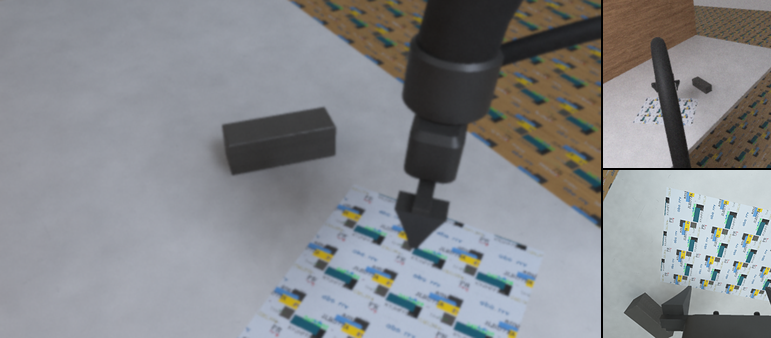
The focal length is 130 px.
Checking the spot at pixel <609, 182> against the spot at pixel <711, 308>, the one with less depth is the spot at pixel <711, 308>.
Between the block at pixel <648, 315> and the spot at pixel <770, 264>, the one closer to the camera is the spot at pixel <770, 264>.
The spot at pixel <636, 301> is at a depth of 34.1 cm.
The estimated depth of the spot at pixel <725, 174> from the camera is 21.2 cm.
